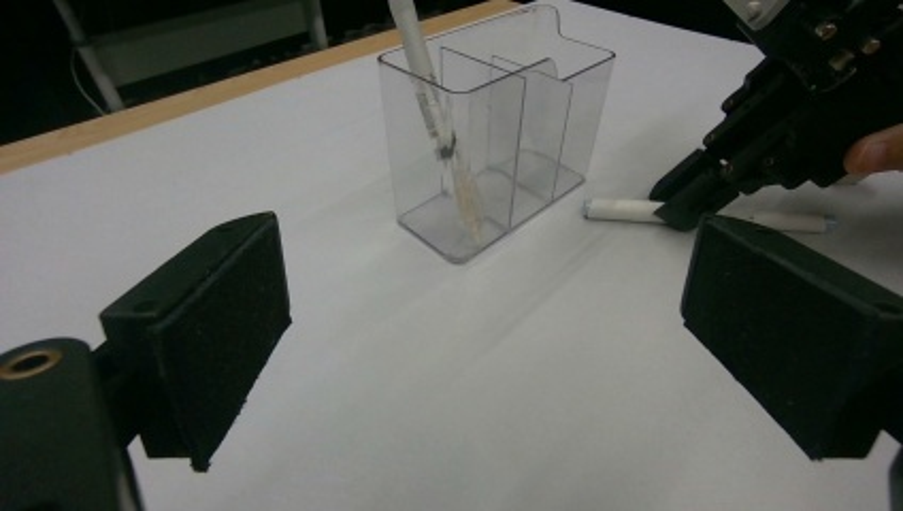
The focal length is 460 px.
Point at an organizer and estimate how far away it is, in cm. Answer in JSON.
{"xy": [518, 86], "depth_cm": 21.4}
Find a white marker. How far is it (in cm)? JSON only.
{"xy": [622, 209], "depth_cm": 28.5}
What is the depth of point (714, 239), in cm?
8.7
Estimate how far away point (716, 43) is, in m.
0.515
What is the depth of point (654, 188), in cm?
29.1
